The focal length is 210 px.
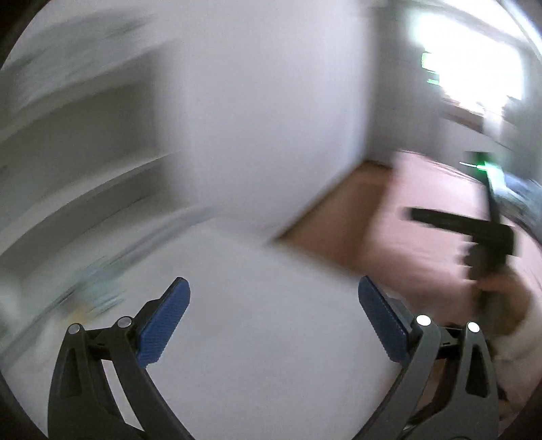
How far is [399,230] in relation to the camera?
28.15 inches

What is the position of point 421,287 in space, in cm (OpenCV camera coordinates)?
(52.1, 21.9, 54.2)

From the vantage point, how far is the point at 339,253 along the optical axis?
126.9 centimetres

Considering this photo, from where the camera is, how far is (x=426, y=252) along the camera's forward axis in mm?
604

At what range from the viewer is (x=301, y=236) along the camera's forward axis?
1397mm

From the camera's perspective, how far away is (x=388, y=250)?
0.643 meters

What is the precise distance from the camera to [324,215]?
5.150 ft

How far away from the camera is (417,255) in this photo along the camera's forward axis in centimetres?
60.1

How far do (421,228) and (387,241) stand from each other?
0.224 meters

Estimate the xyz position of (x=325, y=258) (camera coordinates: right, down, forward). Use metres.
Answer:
(0.353, 0.215, 1.239)

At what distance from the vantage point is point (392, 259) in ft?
2.043

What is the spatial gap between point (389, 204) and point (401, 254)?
336mm

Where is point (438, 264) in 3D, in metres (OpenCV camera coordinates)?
(0.612, 0.148, 0.555)

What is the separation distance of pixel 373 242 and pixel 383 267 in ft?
0.339

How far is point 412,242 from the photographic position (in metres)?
0.654
